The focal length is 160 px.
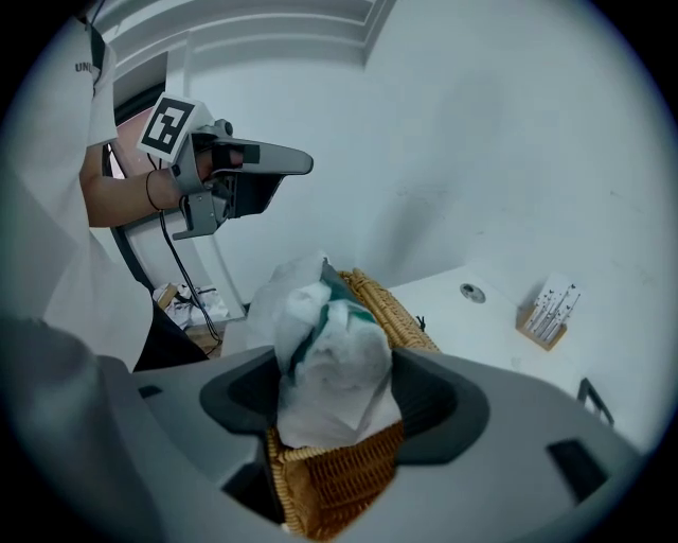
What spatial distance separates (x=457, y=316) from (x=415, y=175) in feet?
1.502

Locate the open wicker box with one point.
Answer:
(340, 482)

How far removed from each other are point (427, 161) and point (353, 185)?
0.475 metres

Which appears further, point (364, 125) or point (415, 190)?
point (364, 125)

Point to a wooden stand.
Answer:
(546, 312)

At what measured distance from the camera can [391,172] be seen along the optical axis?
0.576 meters

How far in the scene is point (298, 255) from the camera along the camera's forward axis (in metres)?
1.030

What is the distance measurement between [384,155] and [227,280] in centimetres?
122.3

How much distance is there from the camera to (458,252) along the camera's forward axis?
396 millimetres

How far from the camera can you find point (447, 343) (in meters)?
0.230

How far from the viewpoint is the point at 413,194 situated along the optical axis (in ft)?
1.645

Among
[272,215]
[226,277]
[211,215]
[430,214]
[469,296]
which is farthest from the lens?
[226,277]

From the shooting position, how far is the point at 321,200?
0.839 meters

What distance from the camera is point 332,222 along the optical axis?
0.934 metres

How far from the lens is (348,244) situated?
41.58 inches

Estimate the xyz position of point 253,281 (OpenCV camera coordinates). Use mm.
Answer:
(-627, 85, 1093)

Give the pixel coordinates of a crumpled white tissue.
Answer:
(334, 371)

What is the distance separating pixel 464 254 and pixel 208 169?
549mm

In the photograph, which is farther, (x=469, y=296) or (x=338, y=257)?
(x=338, y=257)

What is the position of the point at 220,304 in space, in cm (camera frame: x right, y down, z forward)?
(-108.7, 32.1, 126.2)
